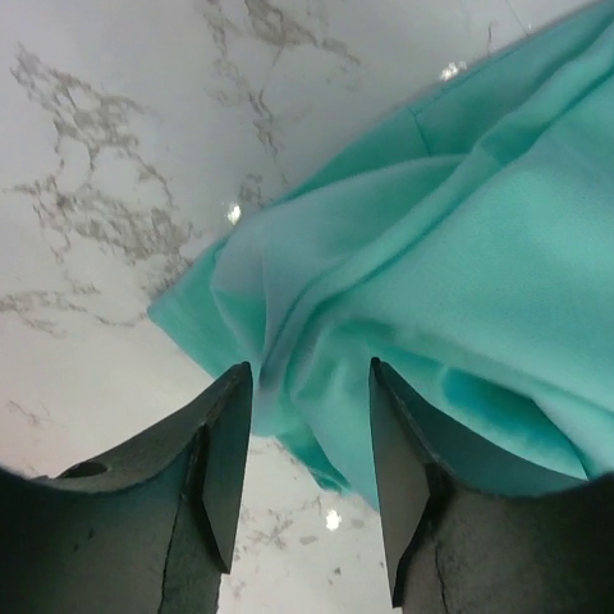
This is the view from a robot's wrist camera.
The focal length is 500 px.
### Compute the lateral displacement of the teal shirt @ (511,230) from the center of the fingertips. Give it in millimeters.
64 right

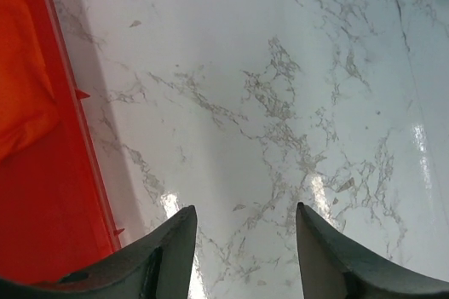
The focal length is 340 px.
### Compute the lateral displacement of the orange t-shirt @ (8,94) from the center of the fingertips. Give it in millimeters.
223 left

